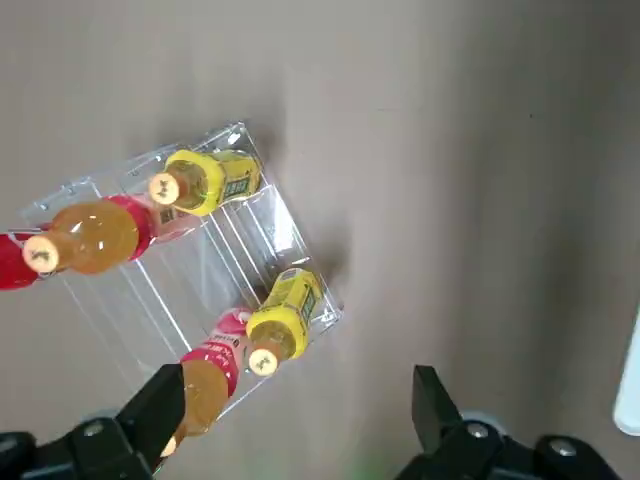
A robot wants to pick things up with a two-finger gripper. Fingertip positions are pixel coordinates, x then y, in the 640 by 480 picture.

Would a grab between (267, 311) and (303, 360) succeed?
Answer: No

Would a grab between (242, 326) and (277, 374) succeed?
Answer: Yes

